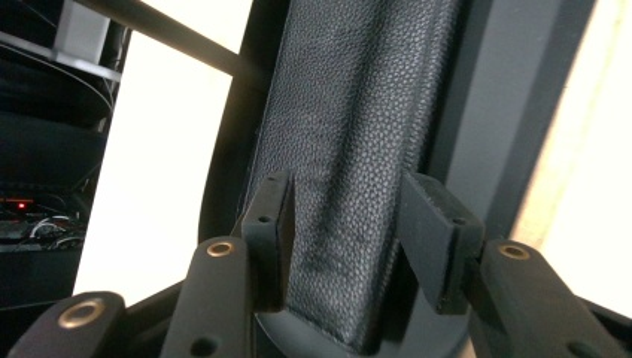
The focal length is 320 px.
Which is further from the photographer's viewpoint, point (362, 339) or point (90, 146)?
point (90, 146)

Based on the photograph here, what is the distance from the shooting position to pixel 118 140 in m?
0.323

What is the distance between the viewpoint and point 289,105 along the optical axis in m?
0.186

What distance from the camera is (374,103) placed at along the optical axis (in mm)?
156

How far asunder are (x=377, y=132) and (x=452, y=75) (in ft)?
0.139

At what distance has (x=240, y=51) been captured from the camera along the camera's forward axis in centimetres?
18.0

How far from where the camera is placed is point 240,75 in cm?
17.8

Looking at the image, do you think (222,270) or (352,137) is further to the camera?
(352,137)

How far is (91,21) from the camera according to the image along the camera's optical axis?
3.869ft

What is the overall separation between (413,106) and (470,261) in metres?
0.091

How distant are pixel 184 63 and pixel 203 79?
0.112 feet

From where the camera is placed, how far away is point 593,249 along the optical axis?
11.9 cm

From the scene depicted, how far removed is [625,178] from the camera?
116 millimetres

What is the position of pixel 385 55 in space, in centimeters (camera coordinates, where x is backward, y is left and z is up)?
(-15.7, -3.3, 6.0)

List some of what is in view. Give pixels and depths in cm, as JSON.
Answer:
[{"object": "leather strap", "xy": [343, 148], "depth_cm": 16.2}]

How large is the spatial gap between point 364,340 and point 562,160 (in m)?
0.114

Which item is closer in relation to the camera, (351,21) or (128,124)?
(351,21)

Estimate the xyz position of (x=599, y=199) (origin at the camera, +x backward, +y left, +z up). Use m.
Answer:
(-0.119, -0.105, -0.007)
